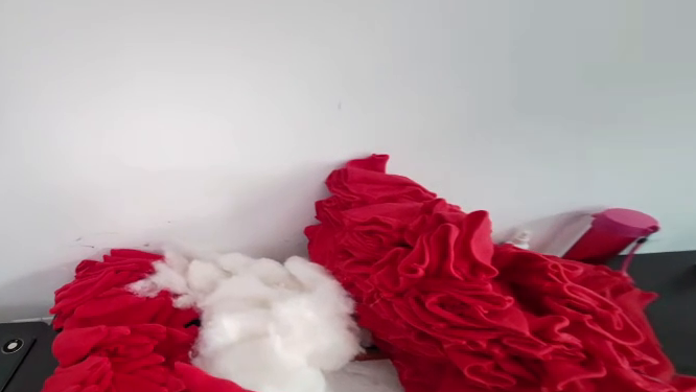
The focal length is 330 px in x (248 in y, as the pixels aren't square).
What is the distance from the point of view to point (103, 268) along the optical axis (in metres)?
0.521

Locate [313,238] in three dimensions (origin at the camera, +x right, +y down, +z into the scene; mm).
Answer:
(-58, 108, 680)

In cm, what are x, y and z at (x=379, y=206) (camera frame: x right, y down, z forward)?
(4.3, 2.2, 57.7)

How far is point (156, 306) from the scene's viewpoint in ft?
1.635

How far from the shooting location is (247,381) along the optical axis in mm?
399

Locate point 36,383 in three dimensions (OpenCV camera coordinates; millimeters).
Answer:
(-516, 447, 374)

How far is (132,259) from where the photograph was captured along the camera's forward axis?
56.0 cm

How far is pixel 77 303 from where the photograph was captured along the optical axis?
17.89 inches

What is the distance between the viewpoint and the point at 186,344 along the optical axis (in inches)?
17.91

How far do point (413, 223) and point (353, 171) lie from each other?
0.551 feet

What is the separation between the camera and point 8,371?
36.8cm

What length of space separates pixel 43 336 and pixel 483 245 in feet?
2.646

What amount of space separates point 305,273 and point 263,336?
0.158 m

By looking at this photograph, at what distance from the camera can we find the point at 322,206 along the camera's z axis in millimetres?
661

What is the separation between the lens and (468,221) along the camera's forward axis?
490 millimetres
